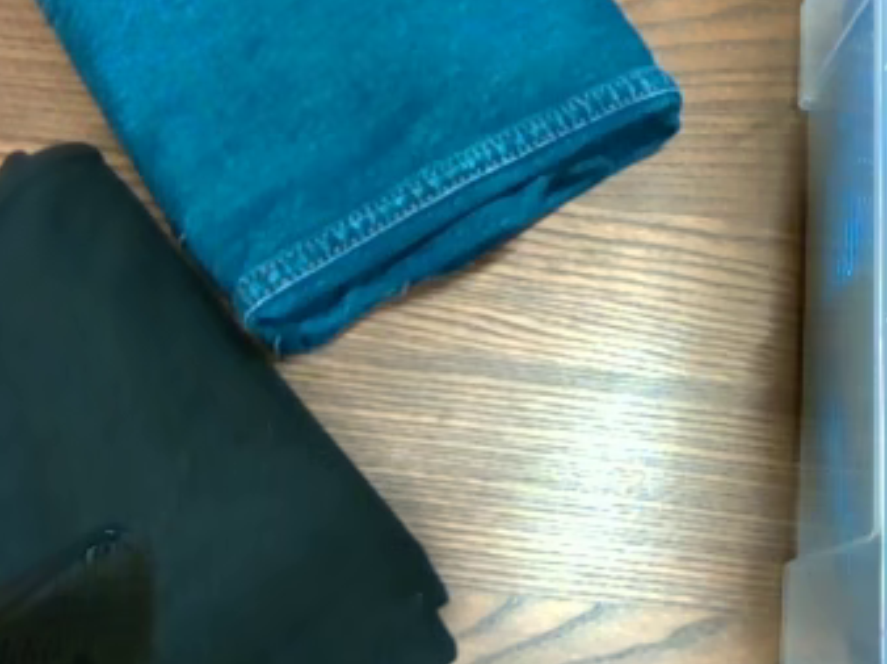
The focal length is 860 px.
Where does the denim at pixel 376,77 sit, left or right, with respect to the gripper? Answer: left
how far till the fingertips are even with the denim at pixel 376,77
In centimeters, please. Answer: 24.5 cm
